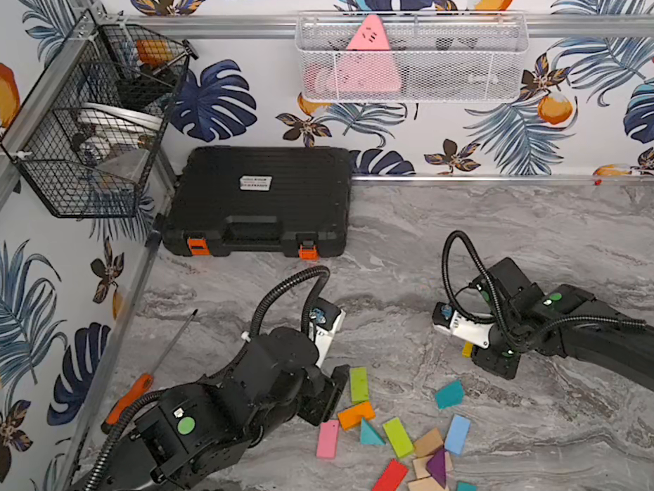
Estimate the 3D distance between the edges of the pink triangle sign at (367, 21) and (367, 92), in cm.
11.9
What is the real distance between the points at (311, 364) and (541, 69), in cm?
79.6
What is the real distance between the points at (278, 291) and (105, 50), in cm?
73.9
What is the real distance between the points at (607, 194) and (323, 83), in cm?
70.7
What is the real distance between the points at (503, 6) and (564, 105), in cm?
27.9
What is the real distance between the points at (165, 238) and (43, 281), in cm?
25.1
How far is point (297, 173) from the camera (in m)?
1.169
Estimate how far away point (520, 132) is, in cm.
118.3
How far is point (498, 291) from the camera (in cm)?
71.0
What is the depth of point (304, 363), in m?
0.522
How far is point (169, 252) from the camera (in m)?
1.086
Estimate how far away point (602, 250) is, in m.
1.115
